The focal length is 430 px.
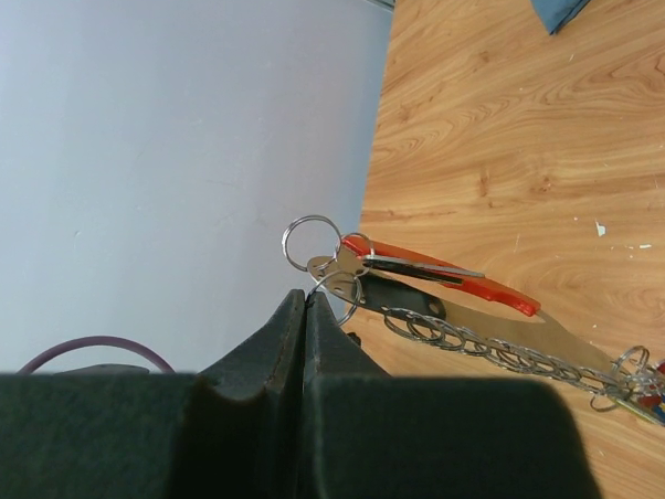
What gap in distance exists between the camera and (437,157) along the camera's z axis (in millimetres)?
629

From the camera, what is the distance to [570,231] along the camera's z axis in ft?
1.360

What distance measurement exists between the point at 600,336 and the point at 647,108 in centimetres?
19.9

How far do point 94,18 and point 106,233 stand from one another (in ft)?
1.166

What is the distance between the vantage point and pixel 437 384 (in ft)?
0.110

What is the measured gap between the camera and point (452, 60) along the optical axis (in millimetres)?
638

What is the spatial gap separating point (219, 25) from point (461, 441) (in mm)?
876

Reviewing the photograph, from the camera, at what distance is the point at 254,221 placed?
807mm

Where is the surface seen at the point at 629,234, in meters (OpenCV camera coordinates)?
(0.251, -0.013, 0.363)

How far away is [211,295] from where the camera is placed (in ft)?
2.565

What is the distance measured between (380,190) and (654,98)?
449 mm

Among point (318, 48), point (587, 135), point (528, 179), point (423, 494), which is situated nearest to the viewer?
point (423, 494)

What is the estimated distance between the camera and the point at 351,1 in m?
0.869

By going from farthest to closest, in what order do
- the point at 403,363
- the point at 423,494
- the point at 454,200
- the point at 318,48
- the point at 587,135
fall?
the point at 318,48 → the point at 403,363 → the point at 454,200 → the point at 587,135 → the point at 423,494

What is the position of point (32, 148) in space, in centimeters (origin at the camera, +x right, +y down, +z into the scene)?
(-47.5, -16.0, 66.4)

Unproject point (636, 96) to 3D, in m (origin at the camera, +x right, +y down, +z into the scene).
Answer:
(0.268, -0.135, 0.377)

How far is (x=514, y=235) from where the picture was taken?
47.7 centimetres

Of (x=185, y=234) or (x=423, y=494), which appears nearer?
(x=423, y=494)

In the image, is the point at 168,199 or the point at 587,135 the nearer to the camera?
the point at 587,135

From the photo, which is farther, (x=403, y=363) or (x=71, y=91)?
(x=71, y=91)

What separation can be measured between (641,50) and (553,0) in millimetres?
122

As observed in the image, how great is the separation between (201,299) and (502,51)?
613 mm

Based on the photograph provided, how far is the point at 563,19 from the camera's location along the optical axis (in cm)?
45.2
